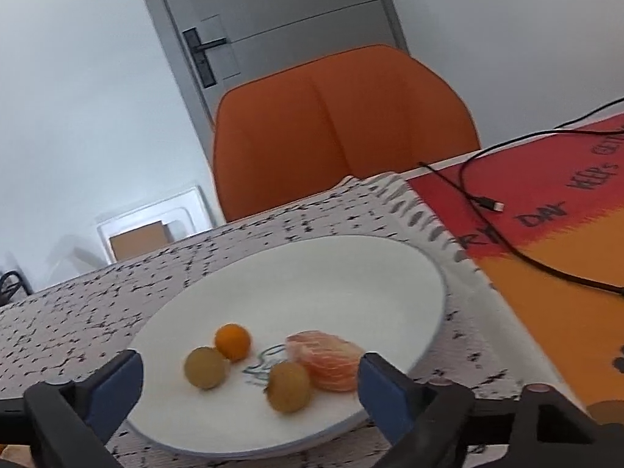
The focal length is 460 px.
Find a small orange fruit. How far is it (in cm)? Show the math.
Position in the image: (233, 342)
Edge pixels: (219, 327), (248, 356)
Size in the image = sqrt((248 - 219)**2 + (356 - 327)**2) = 41 px
Real size ~ 2.7 cm
Depth = focal length * real size / size in the image = 460 * 2.7 / 41 = 30.3 cm
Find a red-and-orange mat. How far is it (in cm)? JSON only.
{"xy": [601, 244], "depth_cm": 26.5}
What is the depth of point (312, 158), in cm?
79.1
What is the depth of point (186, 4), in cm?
152.2
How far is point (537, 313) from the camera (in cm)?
24.0
